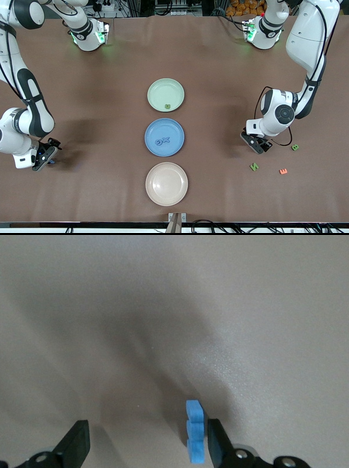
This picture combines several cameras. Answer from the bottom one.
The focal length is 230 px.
does the blue letter at 195,439 fall within 2.5 cm of gripper tips
No.
